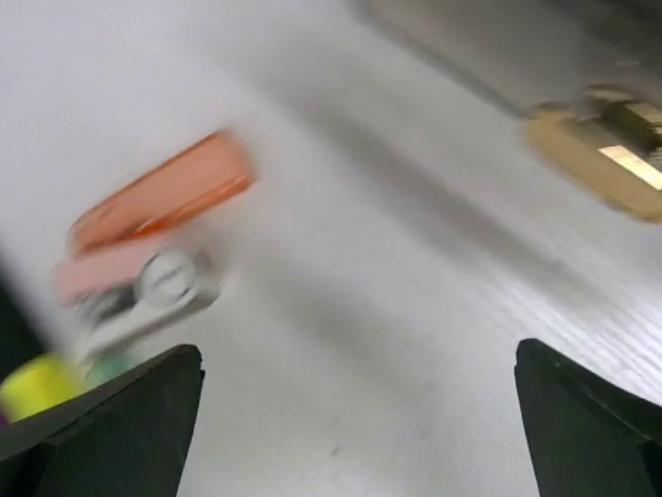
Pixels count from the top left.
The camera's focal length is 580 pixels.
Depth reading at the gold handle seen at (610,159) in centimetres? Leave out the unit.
12

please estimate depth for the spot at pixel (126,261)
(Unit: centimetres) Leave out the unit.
24

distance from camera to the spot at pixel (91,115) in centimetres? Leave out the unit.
27

